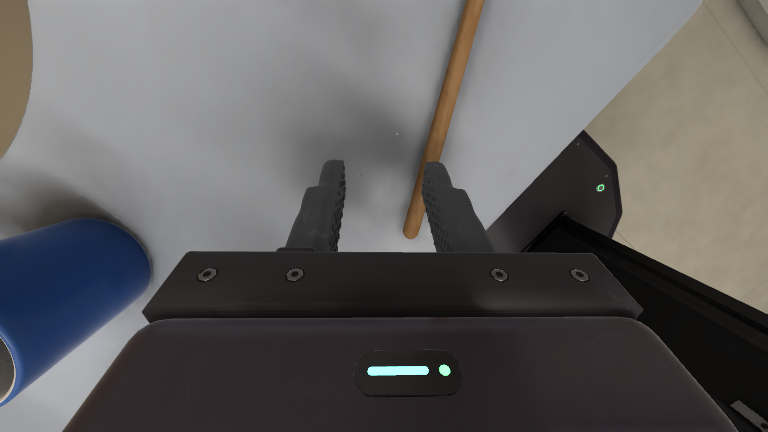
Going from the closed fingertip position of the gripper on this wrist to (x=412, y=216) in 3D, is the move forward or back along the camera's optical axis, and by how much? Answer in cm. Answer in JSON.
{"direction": "forward", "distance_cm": 5.4}

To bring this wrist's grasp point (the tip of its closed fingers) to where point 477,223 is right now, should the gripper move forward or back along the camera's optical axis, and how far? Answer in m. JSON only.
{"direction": "back", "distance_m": 0.050}

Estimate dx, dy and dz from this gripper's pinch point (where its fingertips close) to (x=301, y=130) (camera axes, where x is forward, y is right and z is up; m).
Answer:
(0.043, -0.058, 0.038)

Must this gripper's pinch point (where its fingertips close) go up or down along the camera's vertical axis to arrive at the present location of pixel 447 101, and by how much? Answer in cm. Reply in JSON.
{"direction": "up", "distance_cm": 5.3}

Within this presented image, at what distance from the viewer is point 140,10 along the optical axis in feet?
0.593

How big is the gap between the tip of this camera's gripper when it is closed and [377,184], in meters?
0.057

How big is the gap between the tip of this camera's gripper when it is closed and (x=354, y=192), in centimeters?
6.3

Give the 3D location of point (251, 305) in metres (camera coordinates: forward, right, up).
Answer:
(0.064, -0.029, -0.019)

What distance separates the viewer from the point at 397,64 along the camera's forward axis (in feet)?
0.642

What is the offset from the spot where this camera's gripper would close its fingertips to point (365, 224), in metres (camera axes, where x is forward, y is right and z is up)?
(0.066, -0.015, -0.028)

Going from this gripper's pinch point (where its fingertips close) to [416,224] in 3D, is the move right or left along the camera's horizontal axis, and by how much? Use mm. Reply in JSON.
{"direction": "right", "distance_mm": 24}

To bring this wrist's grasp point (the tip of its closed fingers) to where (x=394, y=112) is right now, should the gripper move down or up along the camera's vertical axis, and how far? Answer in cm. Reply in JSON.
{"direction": "up", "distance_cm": 5.1}

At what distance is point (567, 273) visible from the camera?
0.075 meters

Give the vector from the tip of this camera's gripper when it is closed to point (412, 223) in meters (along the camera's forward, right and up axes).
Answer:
(0.055, 0.021, -0.027)

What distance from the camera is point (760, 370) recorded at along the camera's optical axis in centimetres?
33.9

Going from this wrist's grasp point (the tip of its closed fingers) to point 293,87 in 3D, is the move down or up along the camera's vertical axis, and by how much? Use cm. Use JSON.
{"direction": "up", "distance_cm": 6.5}

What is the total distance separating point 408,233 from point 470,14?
146 mm

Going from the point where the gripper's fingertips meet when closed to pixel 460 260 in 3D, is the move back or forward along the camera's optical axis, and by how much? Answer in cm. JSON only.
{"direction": "back", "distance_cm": 8.5}
